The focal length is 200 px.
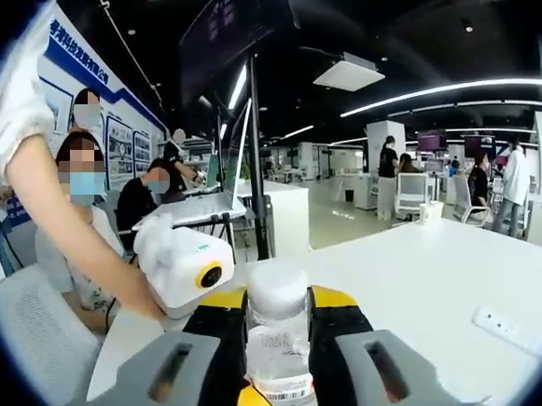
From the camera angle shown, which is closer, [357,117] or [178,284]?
[178,284]

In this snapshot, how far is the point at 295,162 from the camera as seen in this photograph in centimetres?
485.3

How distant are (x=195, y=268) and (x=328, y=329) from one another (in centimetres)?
9.6

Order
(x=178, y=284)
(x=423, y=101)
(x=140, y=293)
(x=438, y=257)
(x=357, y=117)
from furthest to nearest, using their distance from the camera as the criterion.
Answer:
(x=357, y=117) > (x=423, y=101) > (x=438, y=257) > (x=140, y=293) > (x=178, y=284)

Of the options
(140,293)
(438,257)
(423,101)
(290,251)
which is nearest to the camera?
(140,293)

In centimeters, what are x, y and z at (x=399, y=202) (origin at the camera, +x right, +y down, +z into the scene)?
(169.5, -0.8, 219.3)

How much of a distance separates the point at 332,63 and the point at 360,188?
8.430 ft

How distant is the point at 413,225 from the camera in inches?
25.06

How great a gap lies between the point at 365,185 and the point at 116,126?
14.381ft

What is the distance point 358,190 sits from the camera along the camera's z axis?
12.730ft

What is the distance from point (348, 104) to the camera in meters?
3.865

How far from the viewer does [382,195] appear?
2859mm

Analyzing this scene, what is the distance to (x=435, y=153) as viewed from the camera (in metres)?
2.249

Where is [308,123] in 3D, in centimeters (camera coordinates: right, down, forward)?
(93.5, -202.1, 462.0)

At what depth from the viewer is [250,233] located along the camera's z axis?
284.0cm

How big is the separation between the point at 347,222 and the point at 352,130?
9.800 feet

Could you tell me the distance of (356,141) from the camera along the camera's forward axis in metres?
5.056

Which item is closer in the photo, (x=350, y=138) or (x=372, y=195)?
(x=372, y=195)

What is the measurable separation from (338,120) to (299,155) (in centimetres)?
142.8

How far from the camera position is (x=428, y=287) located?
27.3cm

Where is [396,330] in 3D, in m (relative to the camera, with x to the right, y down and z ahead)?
(0.186, 0.192, 0.203)

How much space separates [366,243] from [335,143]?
4.773 meters

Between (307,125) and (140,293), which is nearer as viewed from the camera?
(140,293)
